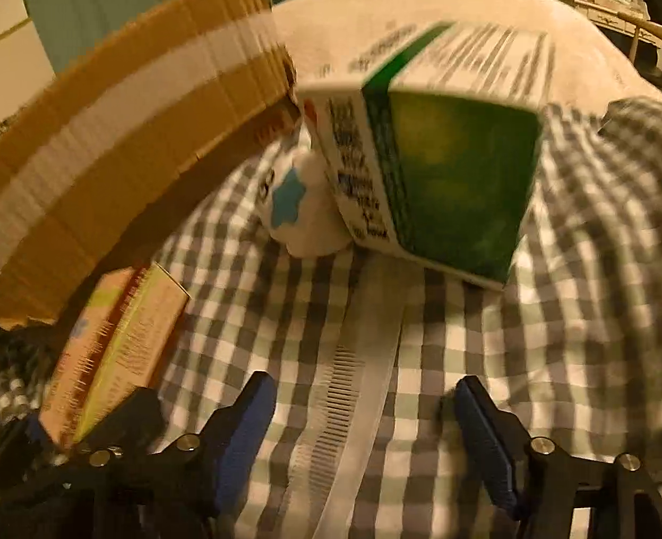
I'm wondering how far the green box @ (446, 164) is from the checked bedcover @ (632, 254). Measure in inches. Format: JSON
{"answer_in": 3.9}
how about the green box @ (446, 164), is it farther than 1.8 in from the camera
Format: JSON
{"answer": true}
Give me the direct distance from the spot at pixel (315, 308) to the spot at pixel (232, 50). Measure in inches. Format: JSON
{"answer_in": 6.7}
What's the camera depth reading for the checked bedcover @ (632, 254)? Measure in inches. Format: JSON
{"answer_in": 3.8}
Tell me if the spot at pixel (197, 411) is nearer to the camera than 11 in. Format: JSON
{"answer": true}
